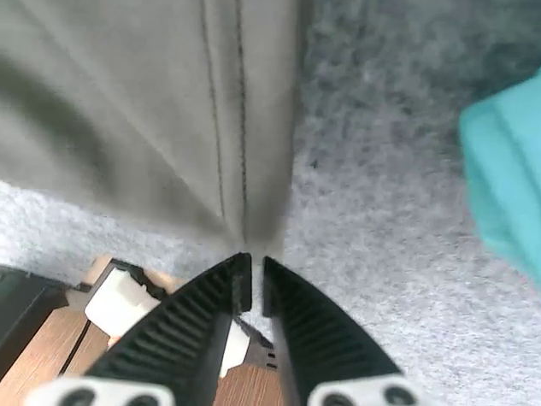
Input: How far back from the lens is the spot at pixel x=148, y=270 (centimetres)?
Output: roughly 24 cm
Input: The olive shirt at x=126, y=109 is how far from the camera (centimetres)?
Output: roughly 13 cm
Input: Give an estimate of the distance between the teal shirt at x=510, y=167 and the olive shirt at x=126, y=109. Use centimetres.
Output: roughly 12 cm
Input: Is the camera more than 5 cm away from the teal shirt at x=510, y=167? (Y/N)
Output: Y
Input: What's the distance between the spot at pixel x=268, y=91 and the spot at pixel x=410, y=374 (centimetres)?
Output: roughly 20 cm
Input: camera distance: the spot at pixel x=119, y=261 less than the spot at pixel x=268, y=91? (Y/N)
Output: N
